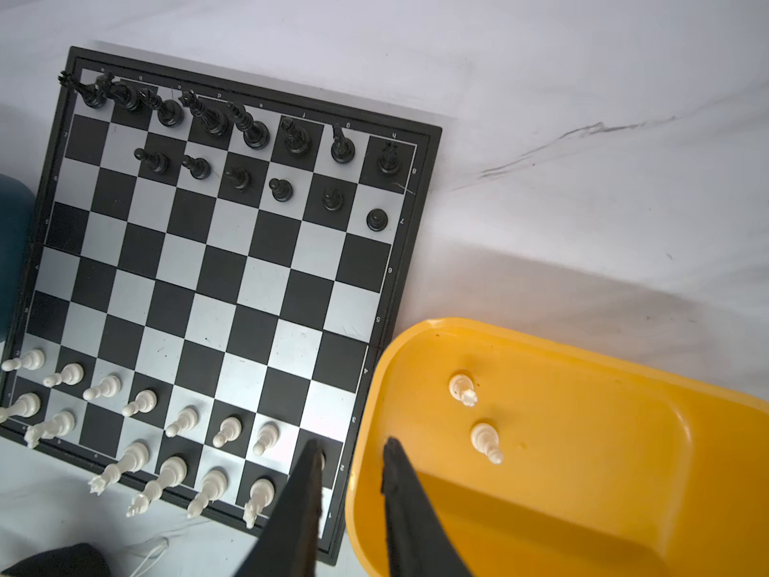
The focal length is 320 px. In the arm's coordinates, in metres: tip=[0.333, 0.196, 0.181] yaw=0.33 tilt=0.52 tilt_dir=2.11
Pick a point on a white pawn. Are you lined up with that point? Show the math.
White pawn: pixel (26, 407)
Going straight down, the gripper lands at: (369, 353)
Offset right in the picture ≈ -0.282 m
Offset up in the picture ≈ -0.045 m
Picture right, in the arm's axes = (cos(yaw), sin(yaw)) = (cos(0.33), sin(0.33)) = (0.946, 0.324)
Picture up, in the arm's axes = (-sin(yaw), cos(yaw)) = (-0.324, 0.946)
Move = offset right × picture right + offset up × picture up = -0.282 × (0.946, 0.324) + (-0.045) × (-0.324, 0.946) = (-0.252, -0.134) m
New position = tip + move = (0.333, 0.196) + (-0.252, -0.134) = (0.081, 0.062) m
Distance to move = √((-0.252)² + (-0.134)²) = 0.285 m
Lined up (within 0.02 m)? 0.285 ≥ 0.02, so no
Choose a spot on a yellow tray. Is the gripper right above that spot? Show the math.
Yellow tray: pixel (657, 473)
Going straight down, the gripper lands at: (369, 353)
Offset right in the picture ≈ 0.208 m
Offset up in the picture ≈ -0.082 m
Picture right, in the arm's axes = (cos(yaw), sin(yaw)) = (cos(0.33), sin(0.33)) = (0.946, 0.324)
Picture up, in the arm's axes = (-sin(yaw), cos(yaw)) = (-0.324, 0.946)
Move = offset right × picture right + offset up × picture up = 0.208 × (0.946, 0.324) + (-0.082) × (-0.324, 0.946) = (0.223, -0.010) m
New position = tip + move = (0.333, 0.196) + (0.223, -0.010) = (0.556, 0.186) m
Distance to move = √(0.223² + (-0.010)²) = 0.223 m
Lined up (within 0.02 m)? 0.223 ≥ 0.02, so no
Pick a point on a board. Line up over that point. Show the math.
Board: pixel (224, 295)
Going straight down, the gripper lands at: (369, 353)
Offset right in the picture ≈ -0.113 m
Offset up in the picture ≈ 0.041 m
Picture right, in the arm's axes = (cos(yaw), sin(yaw)) = (cos(0.33), sin(0.33)) = (0.946, 0.324)
Picture up, in the arm's axes = (-sin(yaw), cos(yaw)) = (-0.324, 0.946)
Move = offset right × picture right + offset up × picture up = -0.113 × (0.946, 0.324) + 0.041 × (-0.324, 0.946) = (-0.120, 0.002) m
New position = tip + move = (0.333, 0.196) + (-0.120, 0.002) = (0.213, 0.198) m
Distance to move = √((-0.120)² + 0.002²) = 0.120 m
Already lined up (within 0.02 m)? 0.120 ≥ 0.02, so no
